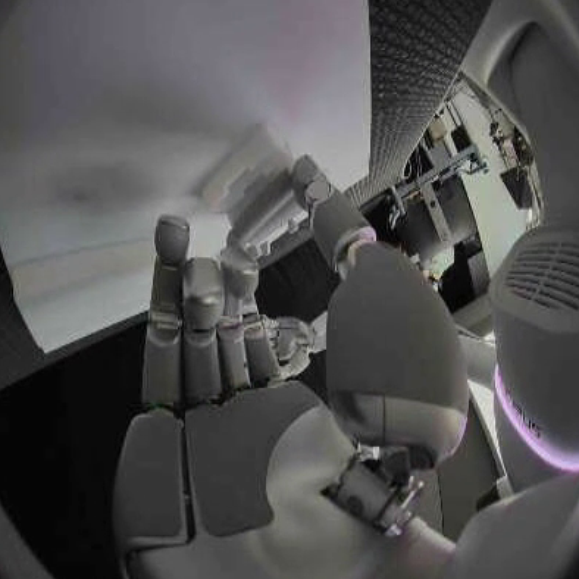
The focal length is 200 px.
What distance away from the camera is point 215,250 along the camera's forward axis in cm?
23.2

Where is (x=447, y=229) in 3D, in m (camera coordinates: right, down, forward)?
(1.019, -0.284, 1.003)

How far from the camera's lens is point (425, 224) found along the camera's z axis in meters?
1.092

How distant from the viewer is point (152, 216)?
4.08 inches

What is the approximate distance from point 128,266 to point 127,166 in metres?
0.104

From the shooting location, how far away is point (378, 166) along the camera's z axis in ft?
1.014

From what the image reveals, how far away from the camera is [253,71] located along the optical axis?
0.189ft

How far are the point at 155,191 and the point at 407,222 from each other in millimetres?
1435

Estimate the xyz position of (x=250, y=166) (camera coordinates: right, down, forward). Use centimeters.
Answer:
(-2.2, -5.5, 9.9)

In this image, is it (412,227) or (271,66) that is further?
(412,227)

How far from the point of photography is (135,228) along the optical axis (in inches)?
3.98

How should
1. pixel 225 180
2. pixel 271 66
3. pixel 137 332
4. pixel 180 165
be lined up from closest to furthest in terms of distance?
pixel 271 66 → pixel 180 165 → pixel 225 180 → pixel 137 332

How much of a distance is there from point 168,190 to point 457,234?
155.0 cm

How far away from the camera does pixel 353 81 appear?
0.086 m

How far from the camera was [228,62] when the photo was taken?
0.049 m

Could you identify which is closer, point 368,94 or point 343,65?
point 343,65

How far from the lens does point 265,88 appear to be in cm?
6.9

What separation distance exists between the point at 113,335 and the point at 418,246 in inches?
60.42

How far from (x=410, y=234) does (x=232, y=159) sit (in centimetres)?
139.2

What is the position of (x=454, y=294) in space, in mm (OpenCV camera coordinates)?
(2678, 122, 2545)

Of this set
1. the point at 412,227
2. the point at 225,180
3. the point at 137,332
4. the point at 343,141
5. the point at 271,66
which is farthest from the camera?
the point at 412,227

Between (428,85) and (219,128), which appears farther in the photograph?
(428,85)

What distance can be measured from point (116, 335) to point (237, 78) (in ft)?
1.504
